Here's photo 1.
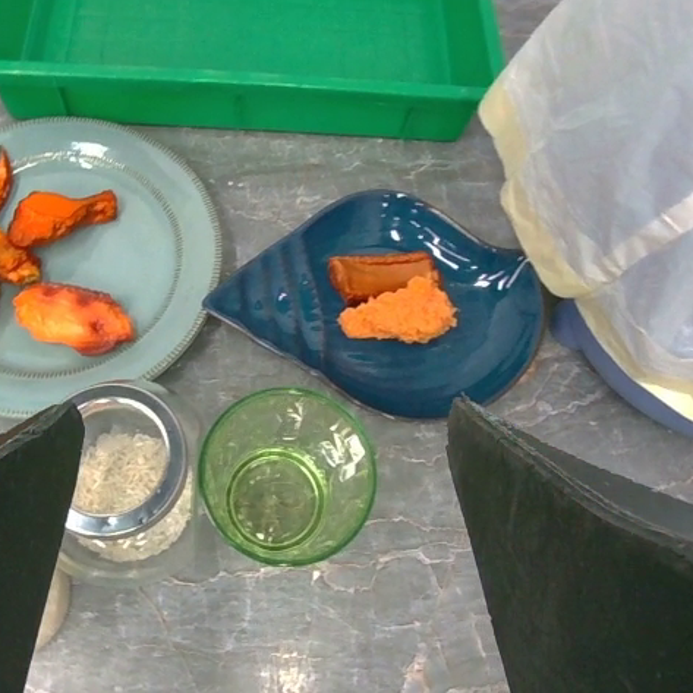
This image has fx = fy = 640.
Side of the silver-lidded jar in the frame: left.
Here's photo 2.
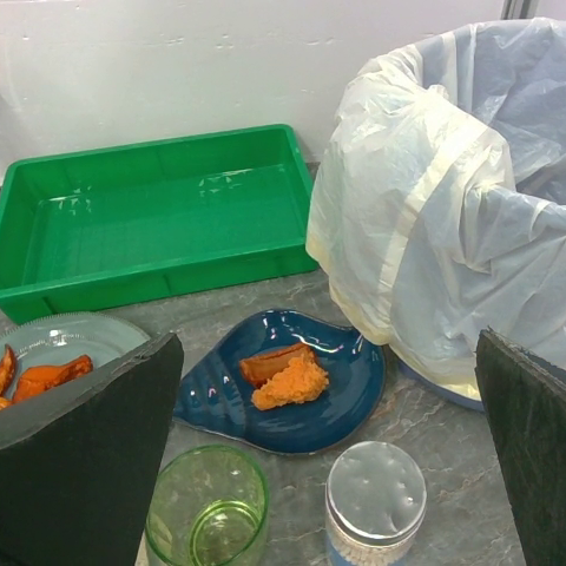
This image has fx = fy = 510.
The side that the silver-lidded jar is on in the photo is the right.
